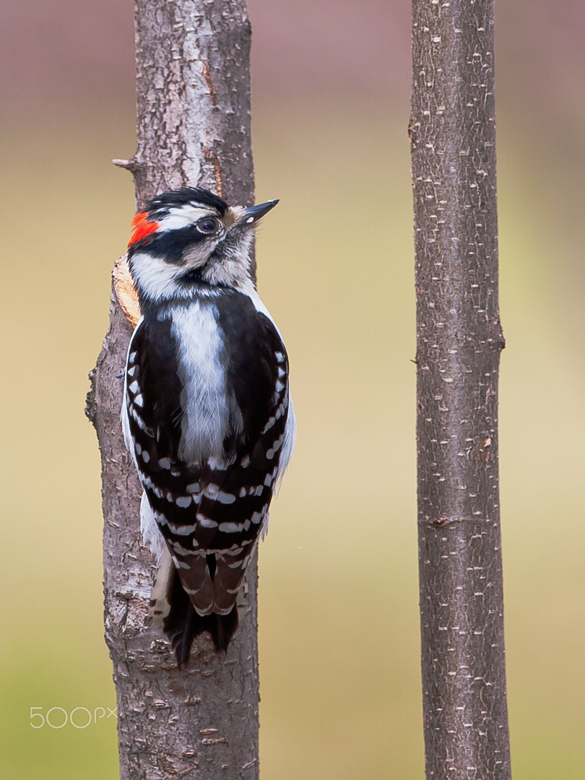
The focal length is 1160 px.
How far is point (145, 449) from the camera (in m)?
0.377
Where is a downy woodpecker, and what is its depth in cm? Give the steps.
Pixel: (204, 406)
Edges: (200, 191), (215, 647)
Size in pixels = √((215 - 200)² + (647 - 191)²) = 456 px
Actual size ≈ 15.0 cm
Distance from the camera = focal length · actual size / size in pixels = 1160 · 15.0 / 456 = 38.2 cm
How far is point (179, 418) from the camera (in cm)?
37.6
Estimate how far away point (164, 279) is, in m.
0.393
